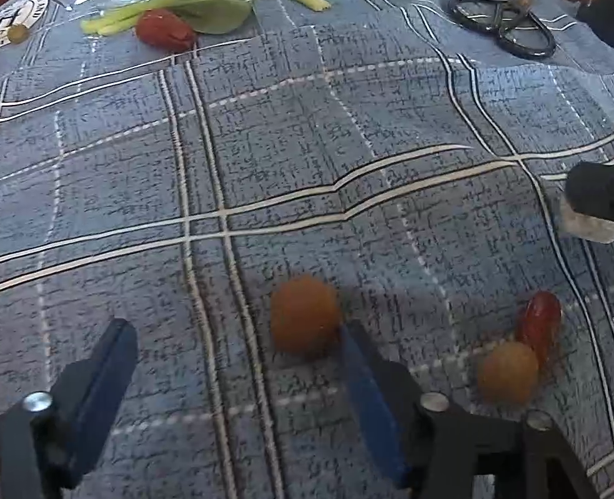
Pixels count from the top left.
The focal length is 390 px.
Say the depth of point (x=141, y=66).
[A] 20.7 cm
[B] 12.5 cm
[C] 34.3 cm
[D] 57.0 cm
[A] 20.7 cm
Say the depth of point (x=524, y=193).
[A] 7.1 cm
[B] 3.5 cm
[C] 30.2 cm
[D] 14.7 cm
[D] 14.7 cm
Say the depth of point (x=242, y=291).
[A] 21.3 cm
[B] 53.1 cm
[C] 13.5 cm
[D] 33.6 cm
[C] 13.5 cm
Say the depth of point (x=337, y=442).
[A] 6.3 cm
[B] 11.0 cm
[B] 11.0 cm
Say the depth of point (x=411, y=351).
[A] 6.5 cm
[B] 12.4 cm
[B] 12.4 cm
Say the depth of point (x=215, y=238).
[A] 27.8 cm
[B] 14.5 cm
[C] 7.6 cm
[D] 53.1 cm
[B] 14.5 cm
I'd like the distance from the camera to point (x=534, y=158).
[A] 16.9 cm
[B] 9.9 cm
[A] 16.9 cm
